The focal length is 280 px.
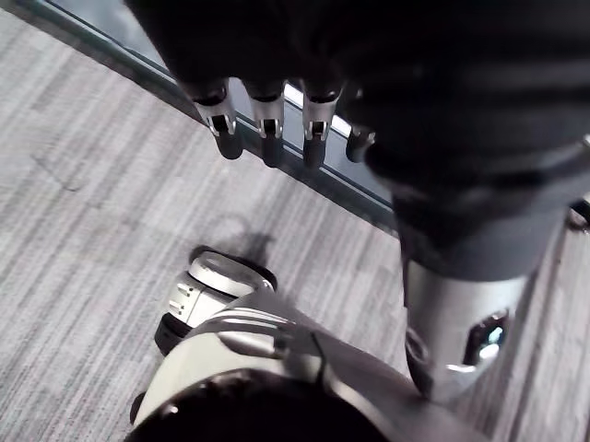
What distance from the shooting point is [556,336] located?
0.73 metres

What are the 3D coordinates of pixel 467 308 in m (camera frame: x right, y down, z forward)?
(0.046, 0.022, 0.078)

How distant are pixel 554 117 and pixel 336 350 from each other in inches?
4.58

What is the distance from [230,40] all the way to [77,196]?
1.970ft

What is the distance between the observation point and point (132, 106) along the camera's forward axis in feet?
1.85

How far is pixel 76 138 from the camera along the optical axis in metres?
0.54

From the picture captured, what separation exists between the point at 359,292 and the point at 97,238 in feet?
1.76

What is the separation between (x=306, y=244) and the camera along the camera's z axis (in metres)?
0.61

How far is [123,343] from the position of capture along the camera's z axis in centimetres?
51.4

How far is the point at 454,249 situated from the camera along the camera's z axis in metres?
0.07

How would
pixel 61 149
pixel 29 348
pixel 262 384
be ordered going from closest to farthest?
pixel 262 384 < pixel 29 348 < pixel 61 149

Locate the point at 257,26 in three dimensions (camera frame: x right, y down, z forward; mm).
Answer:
(-12, -52, 71)

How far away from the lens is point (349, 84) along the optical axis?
2.60 inches

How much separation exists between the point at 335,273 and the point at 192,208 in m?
0.33

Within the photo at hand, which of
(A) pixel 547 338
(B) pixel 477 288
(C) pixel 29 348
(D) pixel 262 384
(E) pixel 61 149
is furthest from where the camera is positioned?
(A) pixel 547 338

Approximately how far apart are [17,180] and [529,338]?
1169 mm

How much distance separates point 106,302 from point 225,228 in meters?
0.25

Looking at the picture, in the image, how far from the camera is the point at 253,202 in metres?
0.60

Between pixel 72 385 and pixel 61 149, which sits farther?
pixel 61 149

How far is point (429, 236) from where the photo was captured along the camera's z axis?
0.07 m

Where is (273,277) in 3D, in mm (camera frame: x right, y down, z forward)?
(-62, 101, 582)

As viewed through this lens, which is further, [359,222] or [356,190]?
[359,222]

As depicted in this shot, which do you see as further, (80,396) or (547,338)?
(547,338)
